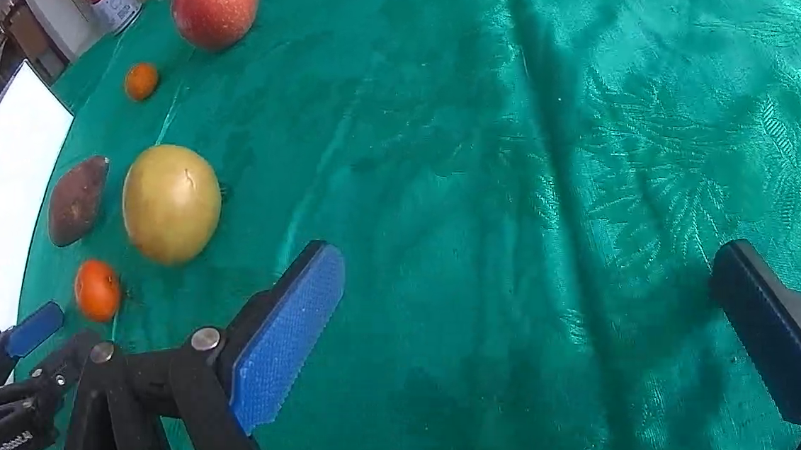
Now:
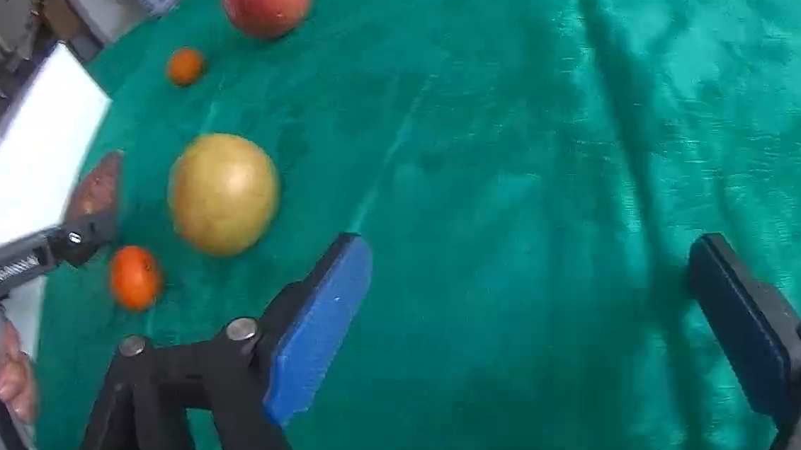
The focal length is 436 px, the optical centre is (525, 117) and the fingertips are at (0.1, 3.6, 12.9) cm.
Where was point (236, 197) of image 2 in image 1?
[183, 207]
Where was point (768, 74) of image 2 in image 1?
[700, 63]
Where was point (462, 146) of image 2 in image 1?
[393, 148]
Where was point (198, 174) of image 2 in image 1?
[147, 186]
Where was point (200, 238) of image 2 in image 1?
[150, 249]
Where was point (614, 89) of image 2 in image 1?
[539, 85]
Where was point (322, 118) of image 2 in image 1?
[266, 126]
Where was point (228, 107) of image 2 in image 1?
[179, 120]
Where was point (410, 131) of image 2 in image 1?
[345, 136]
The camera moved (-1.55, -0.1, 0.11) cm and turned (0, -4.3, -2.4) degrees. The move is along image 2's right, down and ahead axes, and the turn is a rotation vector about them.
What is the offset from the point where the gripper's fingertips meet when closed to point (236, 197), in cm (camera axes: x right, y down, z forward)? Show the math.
In image 1: (183, 207)
Lens distortion: too large to triangulate
Depth by eye ~ 14.7 cm
Right of the camera ~ -11.7 cm
Down from the camera ~ 3.2 cm
From the fingertips = (right, down, depth) - fingertips = (-11.7, 3.2, 14.7) - (0.1, 3.6, 12.9) = (-11.8, -0.4, 1.8) cm
Between the fingers? no
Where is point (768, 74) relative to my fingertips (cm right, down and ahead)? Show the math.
In image 1: (700, 63)
Lens distortion: too large to triangulate
Depth by eye ~ 15.1 cm
Right of the camera ~ 9.5 cm
Down from the camera ~ -1.7 cm
From the fingertips = (right, down, depth) - fingertips = (9.5, -1.7, 15.1) - (0.1, 3.6, 12.9) = (9.4, -5.3, 2.2) cm
Between the fingers? no
